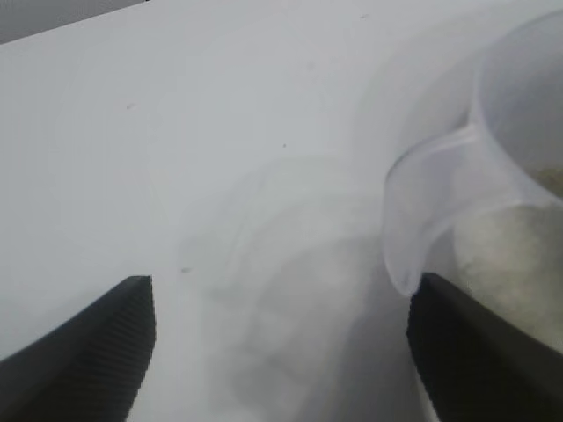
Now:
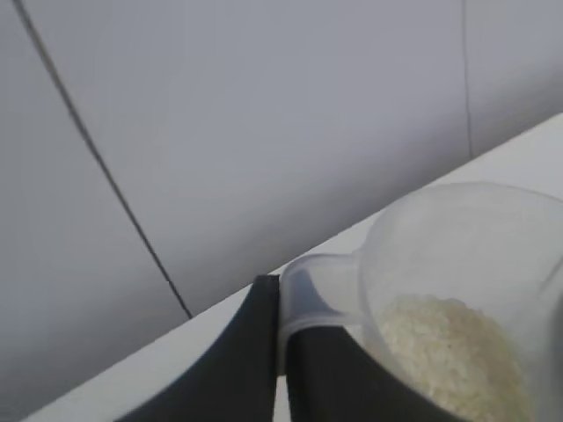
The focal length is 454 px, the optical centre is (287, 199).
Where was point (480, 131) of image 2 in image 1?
out of view
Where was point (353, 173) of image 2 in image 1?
out of view
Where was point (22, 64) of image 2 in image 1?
out of view
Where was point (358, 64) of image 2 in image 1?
out of view
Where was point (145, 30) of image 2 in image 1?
out of view
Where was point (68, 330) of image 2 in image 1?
out of view
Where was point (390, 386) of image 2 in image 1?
on the gripper
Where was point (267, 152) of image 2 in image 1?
out of view
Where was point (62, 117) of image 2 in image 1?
out of view
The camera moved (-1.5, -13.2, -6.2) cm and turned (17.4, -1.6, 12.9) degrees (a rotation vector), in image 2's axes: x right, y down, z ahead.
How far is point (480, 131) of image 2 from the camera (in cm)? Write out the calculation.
Match in image 1: out of view, so can't triangulate
Depth by eye ~ 58.3 cm
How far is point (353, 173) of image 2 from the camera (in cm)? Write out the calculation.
Match in image 1: out of view, so can't triangulate
Depth by eye ~ 52.3 cm
